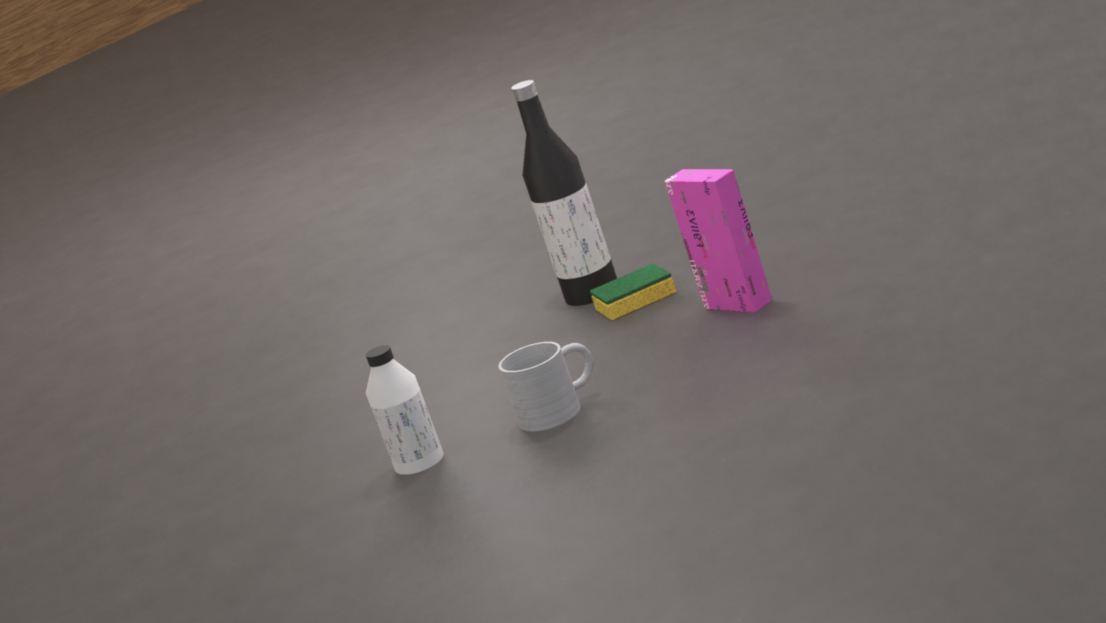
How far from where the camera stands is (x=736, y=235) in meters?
2.59

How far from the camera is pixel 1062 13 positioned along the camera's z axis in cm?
335.9

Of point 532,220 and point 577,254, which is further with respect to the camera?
point 532,220

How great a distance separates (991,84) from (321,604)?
1.42m

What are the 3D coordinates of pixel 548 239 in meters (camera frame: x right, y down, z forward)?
(-0.006, -0.095, 2.811)

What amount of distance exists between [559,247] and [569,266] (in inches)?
1.13

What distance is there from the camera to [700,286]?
2.67m

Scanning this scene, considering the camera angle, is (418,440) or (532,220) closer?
(418,440)

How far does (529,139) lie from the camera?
277.3 cm

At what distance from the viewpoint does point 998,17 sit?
11.309 ft

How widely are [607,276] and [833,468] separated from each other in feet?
2.38

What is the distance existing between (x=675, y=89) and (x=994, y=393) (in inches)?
60.84

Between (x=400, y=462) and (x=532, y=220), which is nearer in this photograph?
(x=400, y=462)

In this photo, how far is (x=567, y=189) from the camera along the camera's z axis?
277.5 centimetres

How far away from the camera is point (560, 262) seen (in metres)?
2.82

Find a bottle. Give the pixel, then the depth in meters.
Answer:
(562, 204), 2.778 meters

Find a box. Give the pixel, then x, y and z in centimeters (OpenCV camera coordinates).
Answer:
(719, 239), at (20.2, -8.7, 260.0)

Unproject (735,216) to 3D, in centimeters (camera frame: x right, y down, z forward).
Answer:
(22.0, -11.5, 258.3)

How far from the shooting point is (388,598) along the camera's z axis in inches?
87.17
